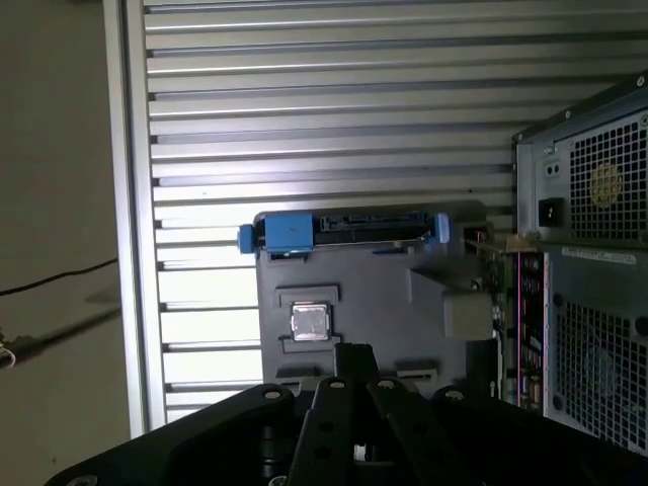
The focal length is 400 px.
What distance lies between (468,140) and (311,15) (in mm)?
186

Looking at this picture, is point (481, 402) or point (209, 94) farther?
point (209, 94)

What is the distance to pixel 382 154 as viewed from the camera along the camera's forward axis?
37.4 cm

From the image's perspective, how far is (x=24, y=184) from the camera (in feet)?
3.775

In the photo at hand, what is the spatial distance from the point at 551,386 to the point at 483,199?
0.559 feet

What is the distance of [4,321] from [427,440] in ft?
4.802

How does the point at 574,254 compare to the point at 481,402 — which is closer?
the point at 481,402

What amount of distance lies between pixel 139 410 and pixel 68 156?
1.041 meters

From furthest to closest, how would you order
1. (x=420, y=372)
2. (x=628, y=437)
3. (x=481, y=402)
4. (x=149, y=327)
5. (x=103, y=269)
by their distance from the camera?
(x=103, y=269) → (x=149, y=327) → (x=420, y=372) → (x=628, y=437) → (x=481, y=402)

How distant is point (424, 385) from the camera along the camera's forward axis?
0.375m

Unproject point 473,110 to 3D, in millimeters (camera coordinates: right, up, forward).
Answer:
(139, 128, 373)

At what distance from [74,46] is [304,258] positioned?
3.930 feet

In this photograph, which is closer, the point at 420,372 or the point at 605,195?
the point at 605,195

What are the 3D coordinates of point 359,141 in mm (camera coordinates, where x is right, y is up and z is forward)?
(33, 100, 374)

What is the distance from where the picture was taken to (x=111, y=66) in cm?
36.9

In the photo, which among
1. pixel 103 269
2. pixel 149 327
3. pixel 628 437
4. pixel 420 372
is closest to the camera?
pixel 628 437

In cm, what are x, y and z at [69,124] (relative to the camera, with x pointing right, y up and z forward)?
(-74.0, 35.8, 114.6)

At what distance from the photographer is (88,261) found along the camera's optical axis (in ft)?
3.787

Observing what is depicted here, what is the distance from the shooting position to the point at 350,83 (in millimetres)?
371

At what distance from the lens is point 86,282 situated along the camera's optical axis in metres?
1.156

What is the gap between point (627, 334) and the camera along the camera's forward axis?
0.796ft

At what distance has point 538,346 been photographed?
338 millimetres

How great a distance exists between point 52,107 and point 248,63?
1.082 m
